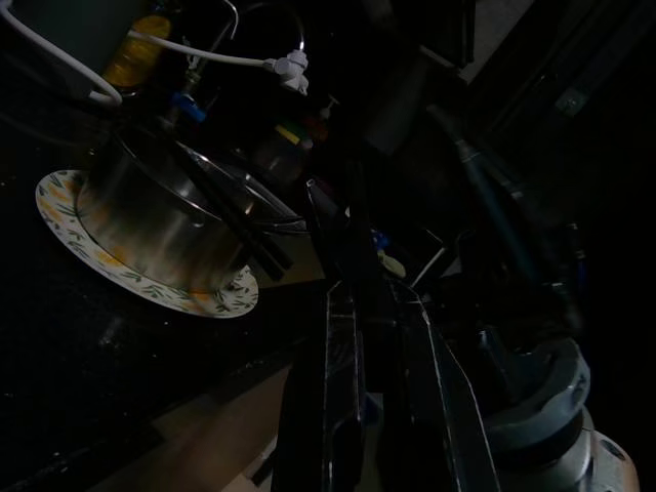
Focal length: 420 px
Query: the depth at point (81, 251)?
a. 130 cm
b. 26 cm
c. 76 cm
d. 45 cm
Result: b. 26 cm
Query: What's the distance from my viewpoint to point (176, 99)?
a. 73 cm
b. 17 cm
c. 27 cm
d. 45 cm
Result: a. 73 cm
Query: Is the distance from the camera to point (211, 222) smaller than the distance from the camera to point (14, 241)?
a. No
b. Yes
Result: a. No
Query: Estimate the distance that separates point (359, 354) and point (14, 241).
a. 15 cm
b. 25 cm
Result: b. 25 cm
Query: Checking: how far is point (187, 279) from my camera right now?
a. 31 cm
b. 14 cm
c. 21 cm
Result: a. 31 cm
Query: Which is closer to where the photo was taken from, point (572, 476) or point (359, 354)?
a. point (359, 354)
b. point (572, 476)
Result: a. point (359, 354)
